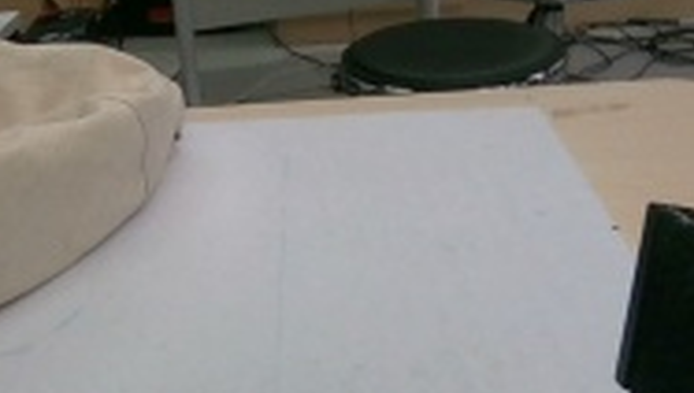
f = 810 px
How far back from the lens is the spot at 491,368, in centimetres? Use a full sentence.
The camera sees the spot at 491,368 at a depth of 25.0 cm.

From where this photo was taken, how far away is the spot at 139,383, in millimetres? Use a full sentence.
The spot at 139,383 appears at a camera distance of 243 mm.

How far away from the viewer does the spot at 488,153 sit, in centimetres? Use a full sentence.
The spot at 488,153 has a depth from the camera of 38.6 cm.

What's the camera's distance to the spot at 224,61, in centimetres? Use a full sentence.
The distance between the lens and the spot at 224,61 is 264.5 cm.

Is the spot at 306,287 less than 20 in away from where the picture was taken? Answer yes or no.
Yes.

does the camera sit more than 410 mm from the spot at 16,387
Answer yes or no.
No.

